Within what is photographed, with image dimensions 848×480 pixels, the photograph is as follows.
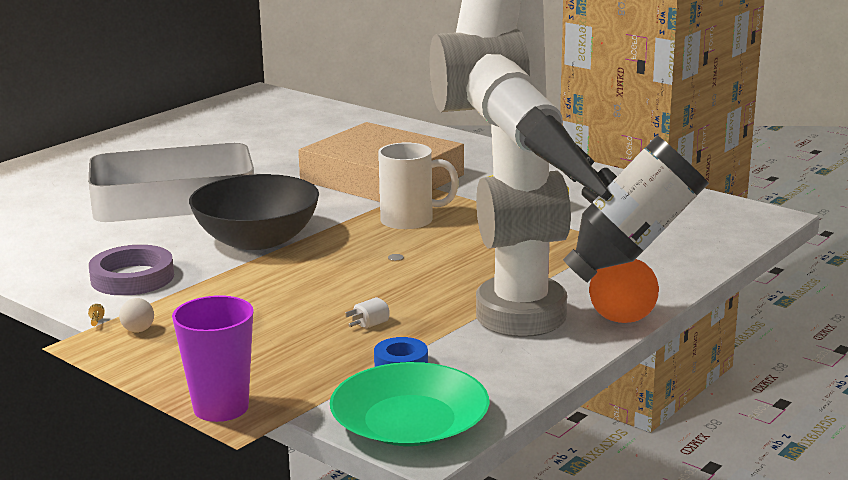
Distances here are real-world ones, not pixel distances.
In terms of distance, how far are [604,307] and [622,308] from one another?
2.2 cm

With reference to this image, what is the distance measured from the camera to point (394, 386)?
1378 millimetres

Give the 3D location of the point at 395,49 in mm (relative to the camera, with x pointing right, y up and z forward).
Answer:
(-112, 749, 5148)

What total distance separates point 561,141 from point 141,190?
0.841 m

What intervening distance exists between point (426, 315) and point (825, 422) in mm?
1866

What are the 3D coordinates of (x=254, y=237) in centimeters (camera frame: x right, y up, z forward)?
(-21.9, 0.3, 169.2)

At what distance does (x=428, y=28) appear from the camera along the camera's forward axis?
5.108 meters

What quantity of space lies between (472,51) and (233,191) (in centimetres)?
58.7

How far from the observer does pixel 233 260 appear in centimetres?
171.1

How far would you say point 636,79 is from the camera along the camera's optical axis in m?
2.802

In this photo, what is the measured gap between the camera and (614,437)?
3072 mm

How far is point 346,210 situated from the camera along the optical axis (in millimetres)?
1868

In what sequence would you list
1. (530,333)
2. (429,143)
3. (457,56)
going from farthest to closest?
(429,143) > (530,333) > (457,56)

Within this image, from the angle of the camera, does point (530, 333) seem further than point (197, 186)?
No

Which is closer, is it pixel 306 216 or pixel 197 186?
pixel 306 216

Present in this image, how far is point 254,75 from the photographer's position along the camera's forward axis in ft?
8.088

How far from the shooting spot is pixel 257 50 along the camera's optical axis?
2.456 meters

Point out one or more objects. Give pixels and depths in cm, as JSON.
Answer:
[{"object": "mug", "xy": [410, 185], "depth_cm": 177.5}]
